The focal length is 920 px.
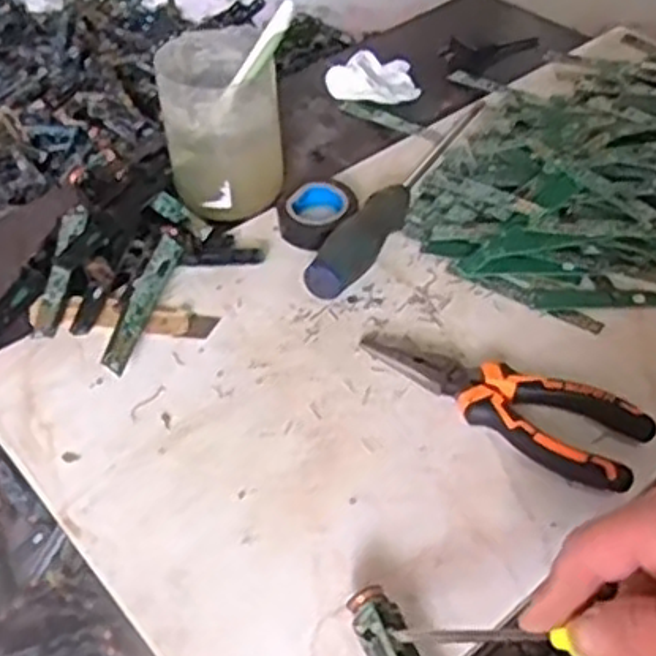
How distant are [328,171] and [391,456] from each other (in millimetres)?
261

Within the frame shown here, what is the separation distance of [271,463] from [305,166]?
26.4 cm

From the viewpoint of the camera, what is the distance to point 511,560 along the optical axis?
0.43 metres

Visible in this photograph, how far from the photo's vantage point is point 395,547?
0.43m

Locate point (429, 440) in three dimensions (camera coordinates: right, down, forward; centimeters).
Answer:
(5.3, 5.8, 47.6)

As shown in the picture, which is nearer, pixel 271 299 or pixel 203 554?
pixel 203 554

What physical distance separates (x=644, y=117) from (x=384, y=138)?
0.600ft

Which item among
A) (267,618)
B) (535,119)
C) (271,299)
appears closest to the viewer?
(267,618)

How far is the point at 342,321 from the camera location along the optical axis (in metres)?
0.54

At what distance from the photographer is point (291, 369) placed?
0.51 metres

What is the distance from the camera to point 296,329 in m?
0.53

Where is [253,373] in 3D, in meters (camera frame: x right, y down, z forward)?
(-0.041, 0.025, 0.508)

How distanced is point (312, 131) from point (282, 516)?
33.1 centimetres

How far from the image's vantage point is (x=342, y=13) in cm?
141.8

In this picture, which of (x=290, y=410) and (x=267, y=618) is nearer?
(x=267, y=618)

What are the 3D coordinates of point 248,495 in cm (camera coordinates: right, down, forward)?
(-3.8, 8.2, 45.5)

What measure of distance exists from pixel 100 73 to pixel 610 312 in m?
1.03

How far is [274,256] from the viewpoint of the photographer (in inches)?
22.74

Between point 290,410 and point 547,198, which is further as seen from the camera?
point 547,198

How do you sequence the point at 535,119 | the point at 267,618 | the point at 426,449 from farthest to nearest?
the point at 535,119 > the point at 426,449 > the point at 267,618

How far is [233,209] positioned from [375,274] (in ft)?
0.34

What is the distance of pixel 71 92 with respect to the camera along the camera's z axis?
1.33 metres

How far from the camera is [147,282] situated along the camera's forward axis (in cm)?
52.9
